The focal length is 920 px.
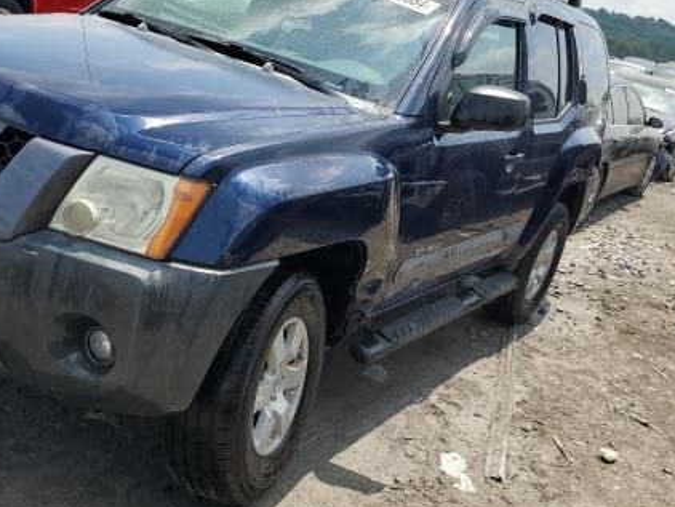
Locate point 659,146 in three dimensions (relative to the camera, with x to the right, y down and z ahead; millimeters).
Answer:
(4205, -1401, 12120)

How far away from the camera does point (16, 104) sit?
98.9 inches

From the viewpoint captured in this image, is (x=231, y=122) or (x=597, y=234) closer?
(x=231, y=122)

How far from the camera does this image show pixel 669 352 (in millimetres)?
5950

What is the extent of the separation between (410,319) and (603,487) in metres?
1.08

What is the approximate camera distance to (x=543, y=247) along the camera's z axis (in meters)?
5.50

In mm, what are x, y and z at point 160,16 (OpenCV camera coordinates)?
(-761, -1019, 3920)

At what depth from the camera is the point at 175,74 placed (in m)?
3.02

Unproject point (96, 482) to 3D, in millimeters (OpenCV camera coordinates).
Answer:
(-811, 771, 3073)

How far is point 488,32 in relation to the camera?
406 cm

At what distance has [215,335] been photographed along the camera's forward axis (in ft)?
8.22

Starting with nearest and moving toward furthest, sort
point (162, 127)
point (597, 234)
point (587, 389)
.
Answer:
point (162, 127)
point (587, 389)
point (597, 234)

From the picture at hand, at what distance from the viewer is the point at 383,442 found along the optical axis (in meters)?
3.84

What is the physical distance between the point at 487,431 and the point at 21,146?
256 centimetres

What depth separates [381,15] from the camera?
3.74 meters

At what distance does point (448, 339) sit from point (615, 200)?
22.4 feet

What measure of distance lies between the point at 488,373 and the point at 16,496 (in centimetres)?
271

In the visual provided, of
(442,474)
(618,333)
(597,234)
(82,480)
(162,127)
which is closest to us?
(162,127)

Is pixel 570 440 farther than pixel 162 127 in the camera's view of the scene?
Yes

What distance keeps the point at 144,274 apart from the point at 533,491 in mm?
2119

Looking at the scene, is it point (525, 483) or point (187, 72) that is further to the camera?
point (525, 483)

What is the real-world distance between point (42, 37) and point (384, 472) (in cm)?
207

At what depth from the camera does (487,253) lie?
179 inches
